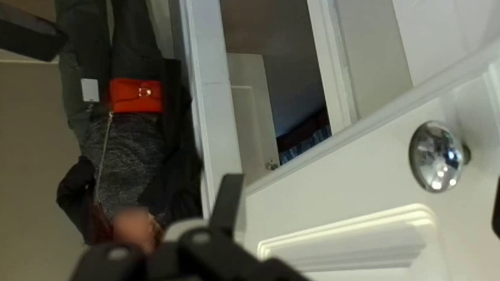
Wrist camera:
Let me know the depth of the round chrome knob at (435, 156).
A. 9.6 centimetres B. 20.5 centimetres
B
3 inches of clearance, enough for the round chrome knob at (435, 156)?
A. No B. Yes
B
